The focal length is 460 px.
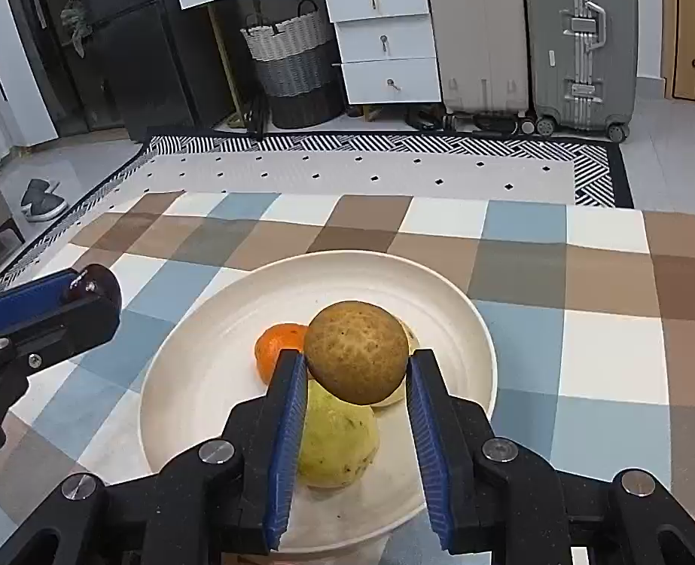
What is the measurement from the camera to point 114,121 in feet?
8.932

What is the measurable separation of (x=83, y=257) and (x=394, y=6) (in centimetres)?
151.1

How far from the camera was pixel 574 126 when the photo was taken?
159.2cm

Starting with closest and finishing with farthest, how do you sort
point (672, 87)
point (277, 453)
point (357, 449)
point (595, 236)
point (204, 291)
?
1. point (277, 453)
2. point (357, 449)
3. point (595, 236)
4. point (204, 291)
5. point (672, 87)

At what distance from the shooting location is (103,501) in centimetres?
6.7

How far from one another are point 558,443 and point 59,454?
1.089ft

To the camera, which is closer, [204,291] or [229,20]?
[204,291]

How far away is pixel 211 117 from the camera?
2.355 metres

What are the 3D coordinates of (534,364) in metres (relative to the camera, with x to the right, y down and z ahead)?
(0.116, 0.052, 0.268)

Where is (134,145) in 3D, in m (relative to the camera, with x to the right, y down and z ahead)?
(-1.310, -0.817, 2.528)

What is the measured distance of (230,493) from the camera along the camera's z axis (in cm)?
7.5

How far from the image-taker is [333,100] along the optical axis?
6.668 ft

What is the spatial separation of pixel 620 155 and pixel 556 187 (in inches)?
14.54

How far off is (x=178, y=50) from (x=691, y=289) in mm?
2411

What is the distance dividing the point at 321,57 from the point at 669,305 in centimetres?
194.7

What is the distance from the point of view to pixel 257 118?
2.206 meters

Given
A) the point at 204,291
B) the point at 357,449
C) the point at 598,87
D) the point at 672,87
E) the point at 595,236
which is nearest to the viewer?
the point at 357,449

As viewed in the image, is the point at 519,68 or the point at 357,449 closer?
the point at 357,449

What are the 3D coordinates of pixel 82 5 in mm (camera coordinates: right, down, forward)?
(-1674, -1689, 2149)

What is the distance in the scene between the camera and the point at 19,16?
7.854 ft

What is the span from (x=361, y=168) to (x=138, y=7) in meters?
1.552

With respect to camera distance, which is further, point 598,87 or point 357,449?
point 598,87

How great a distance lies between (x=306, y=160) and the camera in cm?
178.1
